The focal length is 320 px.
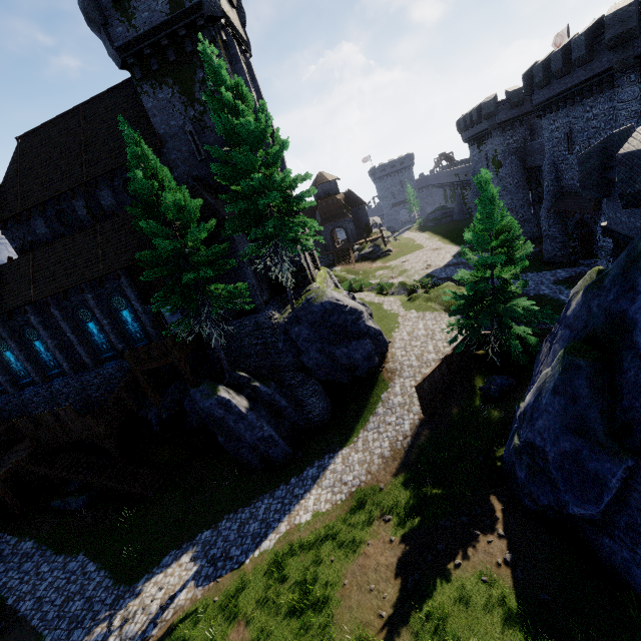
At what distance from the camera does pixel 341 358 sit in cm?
1948

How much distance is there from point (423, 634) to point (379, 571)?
246 cm

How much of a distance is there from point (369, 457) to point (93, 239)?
73.0 ft

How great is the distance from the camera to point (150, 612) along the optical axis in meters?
13.9

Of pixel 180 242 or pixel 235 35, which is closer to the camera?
pixel 180 242

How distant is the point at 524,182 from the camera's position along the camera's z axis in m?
39.6

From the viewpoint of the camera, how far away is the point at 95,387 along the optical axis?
23953 millimetres

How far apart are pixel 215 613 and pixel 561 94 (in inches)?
1562

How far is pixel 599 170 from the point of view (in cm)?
1244

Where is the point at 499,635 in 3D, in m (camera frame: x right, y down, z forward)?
(5.25, 9.25, 9.41)

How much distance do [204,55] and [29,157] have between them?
734 inches

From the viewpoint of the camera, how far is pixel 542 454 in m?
11.4

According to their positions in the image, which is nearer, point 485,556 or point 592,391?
point 592,391

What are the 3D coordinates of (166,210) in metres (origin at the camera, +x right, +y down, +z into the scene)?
(-7.41, -5.28, 15.44)

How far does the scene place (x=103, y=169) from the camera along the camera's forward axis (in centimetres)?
2139

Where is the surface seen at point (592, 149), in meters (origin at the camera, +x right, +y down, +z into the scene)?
(10.48, -6.58, 12.35)

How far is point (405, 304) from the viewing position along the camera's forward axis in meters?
28.3

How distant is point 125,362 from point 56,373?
6.19m

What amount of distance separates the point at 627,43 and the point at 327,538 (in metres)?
32.1

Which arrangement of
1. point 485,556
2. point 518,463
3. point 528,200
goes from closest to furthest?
1. point 485,556
2. point 518,463
3. point 528,200

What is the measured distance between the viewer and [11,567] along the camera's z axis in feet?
57.4

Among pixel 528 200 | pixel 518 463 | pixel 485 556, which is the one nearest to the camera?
pixel 485 556

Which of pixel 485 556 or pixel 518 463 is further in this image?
pixel 518 463
